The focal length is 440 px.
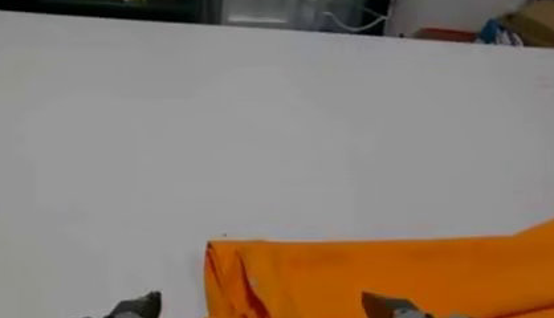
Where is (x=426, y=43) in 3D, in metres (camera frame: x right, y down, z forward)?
(0.233, -0.181, 0.724)

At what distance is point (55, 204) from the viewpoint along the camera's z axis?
296 millimetres

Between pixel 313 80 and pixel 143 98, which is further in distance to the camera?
pixel 313 80

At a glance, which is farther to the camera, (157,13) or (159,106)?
(157,13)

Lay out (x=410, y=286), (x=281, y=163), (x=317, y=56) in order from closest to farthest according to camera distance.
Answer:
(x=410, y=286) < (x=281, y=163) < (x=317, y=56)

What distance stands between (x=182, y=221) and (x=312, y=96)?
25.1cm

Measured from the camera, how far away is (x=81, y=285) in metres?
0.246

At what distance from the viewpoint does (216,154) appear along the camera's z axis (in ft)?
1.250

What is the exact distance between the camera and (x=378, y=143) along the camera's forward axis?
44.4cm

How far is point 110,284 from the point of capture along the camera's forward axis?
251 millimetres

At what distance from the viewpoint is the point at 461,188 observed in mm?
403

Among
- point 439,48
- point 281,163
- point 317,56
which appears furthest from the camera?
point 439,48

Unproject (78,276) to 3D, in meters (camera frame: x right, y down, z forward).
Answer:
(-0.121, 0.071, 0.251)

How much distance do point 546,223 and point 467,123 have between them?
0.542 feet

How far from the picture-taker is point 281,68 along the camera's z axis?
0.550m

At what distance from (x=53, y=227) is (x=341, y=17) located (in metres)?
2.099

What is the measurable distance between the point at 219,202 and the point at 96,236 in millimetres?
94

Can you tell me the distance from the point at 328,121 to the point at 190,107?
142 millimetres

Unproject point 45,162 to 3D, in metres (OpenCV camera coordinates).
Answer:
(-0.183, 0.002, 0.331)

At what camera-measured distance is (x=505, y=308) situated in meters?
0.278

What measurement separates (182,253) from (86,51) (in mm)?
330

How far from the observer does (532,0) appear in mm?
2462

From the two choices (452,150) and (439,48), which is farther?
(439,48)
